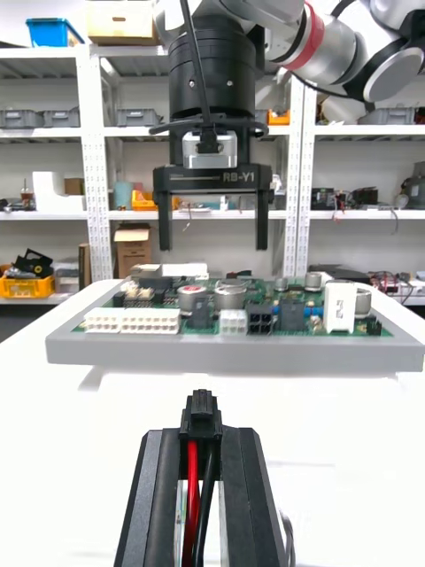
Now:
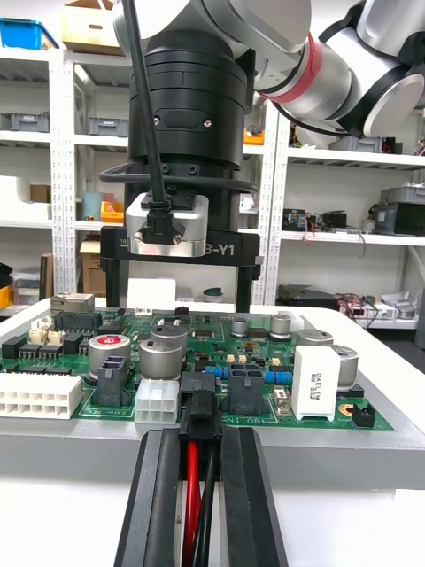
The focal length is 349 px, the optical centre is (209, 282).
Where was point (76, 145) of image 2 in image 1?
[106, 138]
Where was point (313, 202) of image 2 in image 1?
[343, 180]
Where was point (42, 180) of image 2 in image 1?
[75, 173]
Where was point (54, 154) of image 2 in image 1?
[85, 148]
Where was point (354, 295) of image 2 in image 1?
[387, 272]
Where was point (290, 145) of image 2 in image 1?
[317, 123]
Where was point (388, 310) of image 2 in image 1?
[423, 286]
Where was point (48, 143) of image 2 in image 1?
[79, 138]
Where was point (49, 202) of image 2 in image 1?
[83, 194]
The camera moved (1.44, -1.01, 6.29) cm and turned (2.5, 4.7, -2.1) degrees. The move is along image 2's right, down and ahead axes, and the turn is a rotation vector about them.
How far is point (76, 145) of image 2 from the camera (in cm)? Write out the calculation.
Match in image 1: (106, 138)
Lens distortion: small
With the camera's turn undone = (106, 138) rotated by (-2.5, -4.7, 2.1) degrees = (81, 148)
Parallax in x = 81 - 76 = 5 px, too small to triangulate
Depth ≈ 232.9 cm
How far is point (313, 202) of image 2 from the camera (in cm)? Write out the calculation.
Match in image 1: (343, 180)
Lens distortion: small
With the camera's turn undone = (343, 180) rotated by (-2.5, -4.7, 2.1) degrees = (313, 203)
Parallax in y = 203 - 202 = 1 px, too small to triangulate
Depth ≈ 286.8 cm
